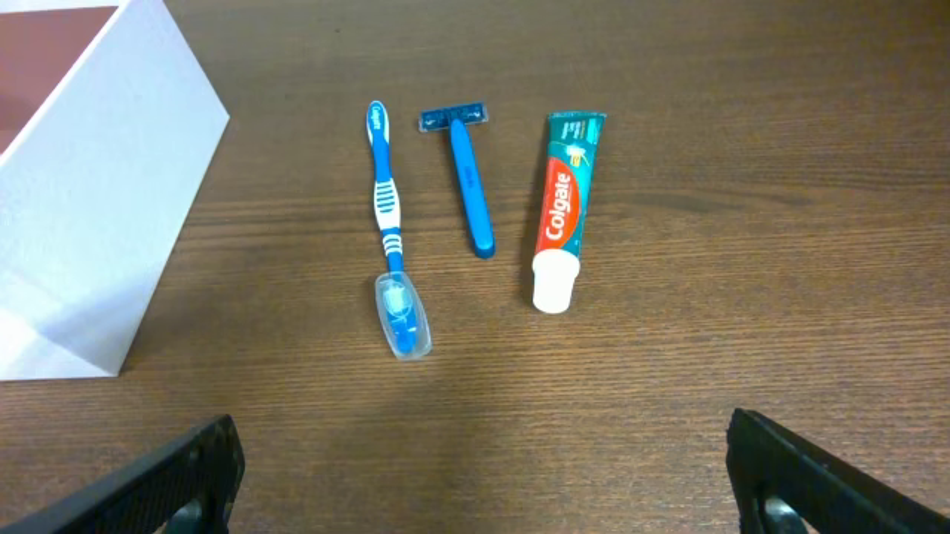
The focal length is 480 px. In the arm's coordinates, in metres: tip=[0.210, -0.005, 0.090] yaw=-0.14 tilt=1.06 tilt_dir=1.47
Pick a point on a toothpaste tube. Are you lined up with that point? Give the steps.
Toothpaste tube: pixel (575, 125)
Where the gripper would land if it went straight down: (488, 521)
Gap right in the picture ≈ 0.054 m
Gap up in the picture ≈ 0.206 m
Picture right, in the arm's axes = (cos(yaw), sin(yaw)) = (cos(-0.14), sin(-0.14)) = (0.990, -0.140)
Picture up, in the arm's axes = (-sin(yaw), cos(yaw)) = (0.140, 0.990)
Move = gap right * picture right + gap up * picture up = 0.054 * (0.990, -0.140) + 0.206 * (0.140, 0.990) = (0.082, 0.196) m
Target = tip + move = (0.210, -0.005) + (0.082, 0.196) = (0.292, 0.191) m
Distance to move = sqrt(0.082^2 + 0.196^2) = 0.212 m
Lined up (within 0.02 m)? 0.212 >= 0.02, so no
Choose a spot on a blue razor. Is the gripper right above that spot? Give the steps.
Blue razor: pixel (450, 117)
Where the gripper would land if it went straight down: (488, 521)
Gap right in the picture ≈ -0.020 m
Gap up in the picture ≈ 0.223 m
Picture right, in the arm's axes = (cos(yaw), sin(yaw)) = (cos(-0.14), sin(-0.14)) = (0.990, -0.140)
Picture up, in the arm's axes = (-sin(yaw), cos(yaw)) = (0.140, 0.990)
Move = gap right * picture right + gap up * picture up = -0.020 * (0.990, -0.140) + 0.223 * (0.140, 0.990) = (0.011, 0.224) m
Target = tip + move = (0.210, -0.005) + (0.011, 0.224) = (0.221, 0.219) m
Distance to move = sqrt(0.011^2 + 0.224^2) = 0.224 m
Lined up (within 0.02 m)? 0.224 >= 0.02, so no
